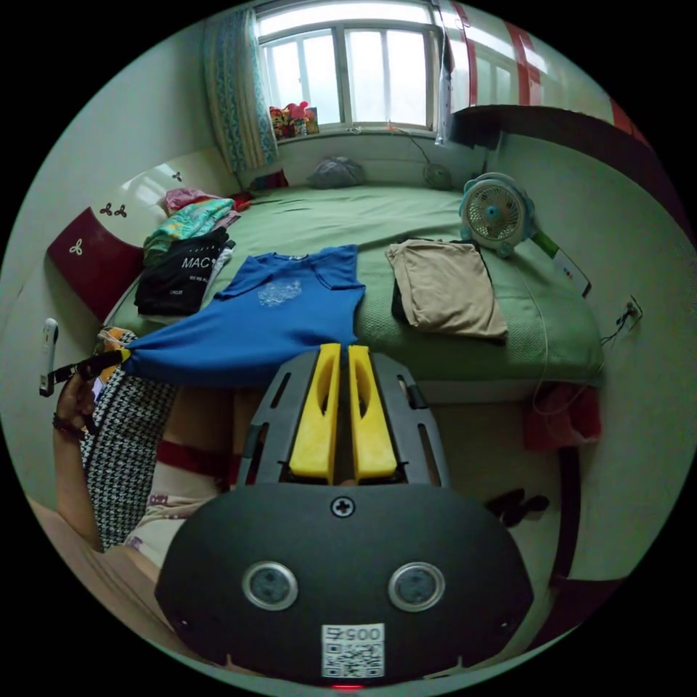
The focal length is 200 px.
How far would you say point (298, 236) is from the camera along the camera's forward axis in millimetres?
742

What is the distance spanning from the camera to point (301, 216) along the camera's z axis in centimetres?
89.8

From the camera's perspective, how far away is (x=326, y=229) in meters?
0.76

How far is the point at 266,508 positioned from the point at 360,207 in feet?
4.06

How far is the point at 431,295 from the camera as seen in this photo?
1.436 feet

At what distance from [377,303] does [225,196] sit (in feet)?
5.98

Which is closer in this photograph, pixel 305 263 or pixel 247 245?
pixel 305 263

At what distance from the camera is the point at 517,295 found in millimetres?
493

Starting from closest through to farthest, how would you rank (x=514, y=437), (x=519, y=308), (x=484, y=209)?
(x=519, y=308) < (x=484, y=209) < (x=514, y=437)

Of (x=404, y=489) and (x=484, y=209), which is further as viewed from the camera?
(x=484, y=209)

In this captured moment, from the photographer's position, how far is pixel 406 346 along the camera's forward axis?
45.2cm

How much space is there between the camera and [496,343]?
1.387 feet

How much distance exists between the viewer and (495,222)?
55.4cm

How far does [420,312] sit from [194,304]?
0.69 meters

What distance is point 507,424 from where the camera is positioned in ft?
2.53

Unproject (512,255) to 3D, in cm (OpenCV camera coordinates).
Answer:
(64.3, -39.1, 60.7)

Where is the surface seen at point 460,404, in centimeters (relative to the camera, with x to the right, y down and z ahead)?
(50.8, 23.1, 85.0)

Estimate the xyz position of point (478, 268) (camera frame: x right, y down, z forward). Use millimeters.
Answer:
(380, -253, 508)

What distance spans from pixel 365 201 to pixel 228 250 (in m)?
0.83

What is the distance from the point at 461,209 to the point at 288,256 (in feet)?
2.32

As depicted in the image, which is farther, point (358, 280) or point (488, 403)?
point (488, 403)

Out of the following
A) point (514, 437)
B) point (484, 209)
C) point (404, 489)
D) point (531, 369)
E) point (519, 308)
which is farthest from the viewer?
point (514, 437)

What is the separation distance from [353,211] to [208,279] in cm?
76.4
